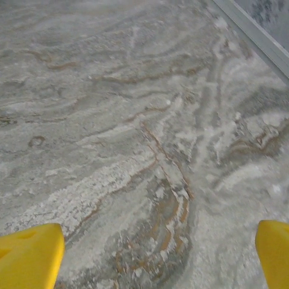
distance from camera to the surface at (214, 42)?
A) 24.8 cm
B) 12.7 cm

A)

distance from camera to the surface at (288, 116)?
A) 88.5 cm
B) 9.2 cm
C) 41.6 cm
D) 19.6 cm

D)

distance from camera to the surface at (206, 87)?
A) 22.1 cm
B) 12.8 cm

A)

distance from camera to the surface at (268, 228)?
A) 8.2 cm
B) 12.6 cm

A)

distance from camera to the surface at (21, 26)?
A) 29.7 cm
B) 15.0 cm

A)

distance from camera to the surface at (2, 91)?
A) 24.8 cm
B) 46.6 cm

A)

